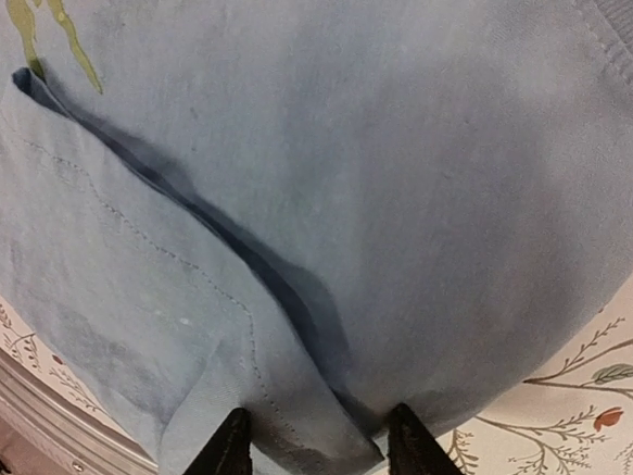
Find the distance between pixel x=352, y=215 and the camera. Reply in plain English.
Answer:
I'd say 84mm.
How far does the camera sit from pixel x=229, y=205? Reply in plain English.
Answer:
Its depth is about 93mm.
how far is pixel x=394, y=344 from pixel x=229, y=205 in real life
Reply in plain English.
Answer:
Close to 55mm.
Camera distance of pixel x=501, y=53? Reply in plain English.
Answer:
64mm, roughly.
